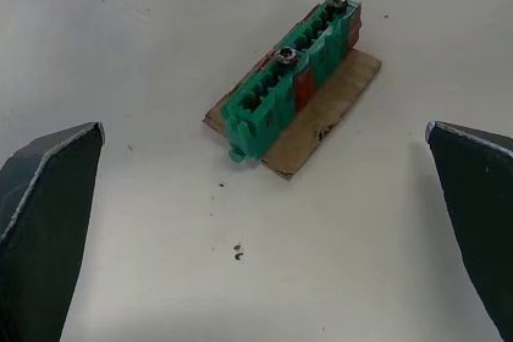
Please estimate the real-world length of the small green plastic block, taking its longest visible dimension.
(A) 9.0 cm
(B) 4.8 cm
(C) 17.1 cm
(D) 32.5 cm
(B) 4.8 cm
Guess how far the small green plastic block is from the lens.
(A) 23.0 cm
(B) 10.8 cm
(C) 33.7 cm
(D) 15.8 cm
(B) 10.8 cm
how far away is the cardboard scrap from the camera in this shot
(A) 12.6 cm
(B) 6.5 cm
(A) 12.6 cm
